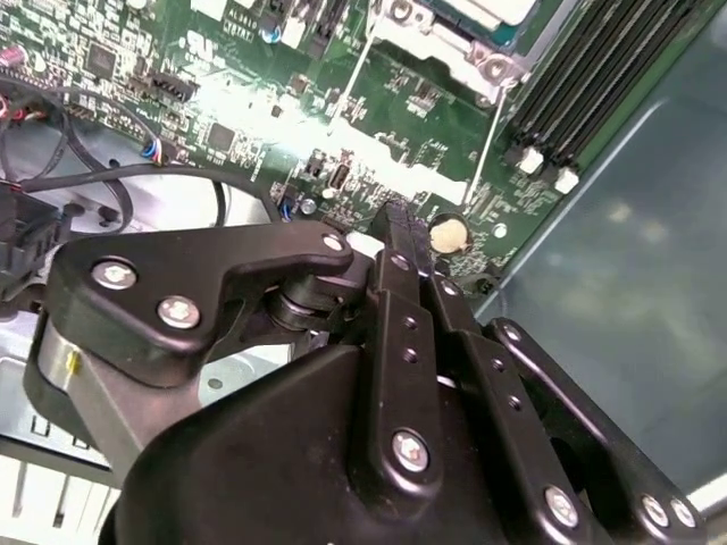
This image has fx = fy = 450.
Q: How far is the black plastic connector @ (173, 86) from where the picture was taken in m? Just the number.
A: 0.199
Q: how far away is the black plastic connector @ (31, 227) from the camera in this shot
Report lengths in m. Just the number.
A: 0.173
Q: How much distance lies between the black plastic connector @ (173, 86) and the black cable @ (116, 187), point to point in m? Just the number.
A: 0.057
